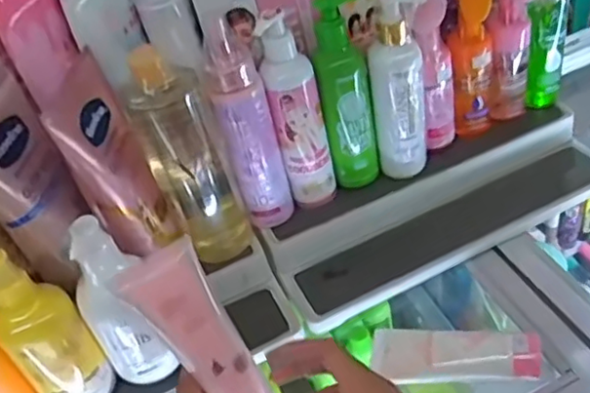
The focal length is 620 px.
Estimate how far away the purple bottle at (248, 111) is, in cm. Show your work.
Edges: (214, 20), (278, 226)
Physical size ≈ 18.9 cm
Size in pixels = √((278 - 214)² + (226 - 20)²) = 216 px
Distance = focal length · physical size / size in pixels = 620 · 18.9 / 216 = 54.2 cm
